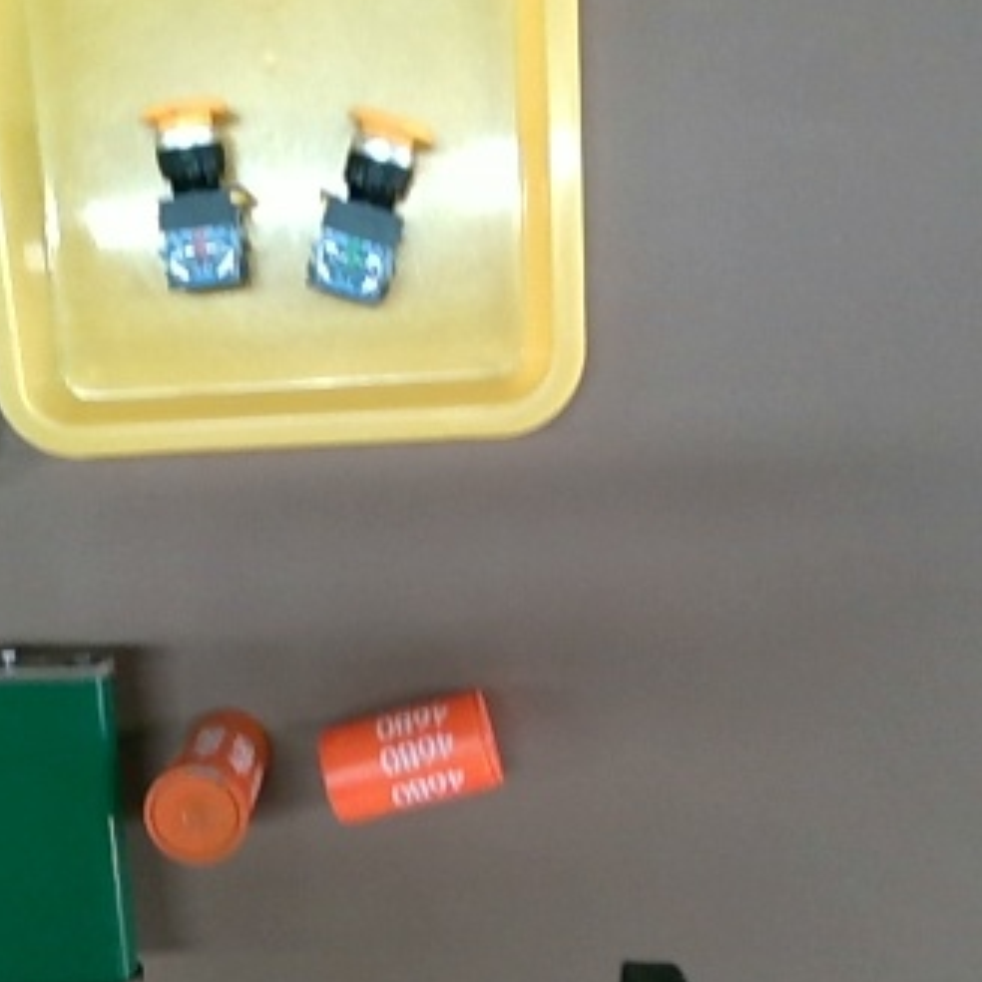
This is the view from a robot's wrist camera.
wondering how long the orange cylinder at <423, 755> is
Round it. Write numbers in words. three inches
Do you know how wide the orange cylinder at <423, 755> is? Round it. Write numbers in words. two inches
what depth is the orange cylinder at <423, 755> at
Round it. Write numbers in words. twenty-one inches
